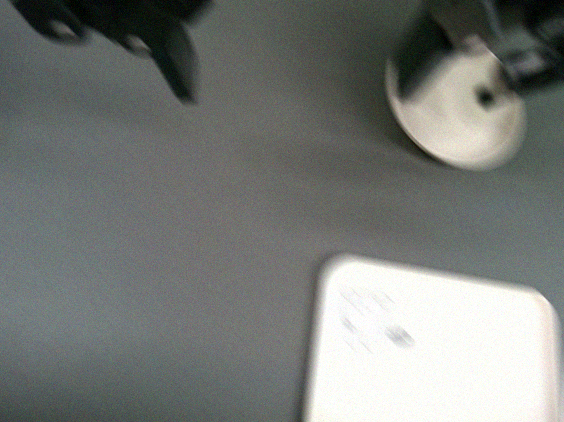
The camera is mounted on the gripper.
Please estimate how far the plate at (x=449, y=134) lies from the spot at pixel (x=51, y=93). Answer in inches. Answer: 19.4 in
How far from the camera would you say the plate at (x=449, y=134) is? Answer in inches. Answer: 18.2 in
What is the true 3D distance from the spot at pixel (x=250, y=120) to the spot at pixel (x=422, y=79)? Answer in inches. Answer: 12.1 in
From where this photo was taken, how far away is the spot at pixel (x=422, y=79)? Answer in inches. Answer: 5.1 in
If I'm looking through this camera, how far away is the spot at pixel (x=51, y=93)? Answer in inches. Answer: 14.9 in
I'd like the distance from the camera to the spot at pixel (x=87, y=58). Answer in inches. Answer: 15.5 in
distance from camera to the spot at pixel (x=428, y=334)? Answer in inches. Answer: 15.7 in
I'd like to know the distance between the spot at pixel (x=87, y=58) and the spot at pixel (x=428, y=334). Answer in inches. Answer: 20.3 in
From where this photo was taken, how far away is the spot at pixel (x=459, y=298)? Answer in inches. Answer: 16.4 in
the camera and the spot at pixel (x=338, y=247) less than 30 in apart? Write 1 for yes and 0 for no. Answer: 1
